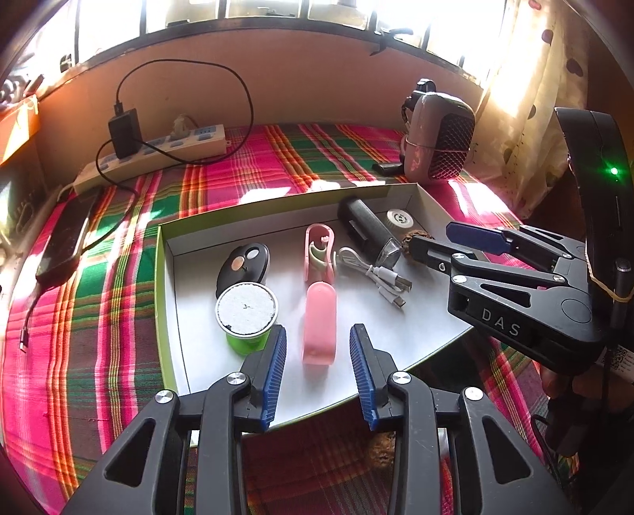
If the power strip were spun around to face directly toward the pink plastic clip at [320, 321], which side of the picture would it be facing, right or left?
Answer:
Right.
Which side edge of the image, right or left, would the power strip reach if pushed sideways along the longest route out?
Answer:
Right.
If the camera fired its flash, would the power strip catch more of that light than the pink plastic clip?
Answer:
No.
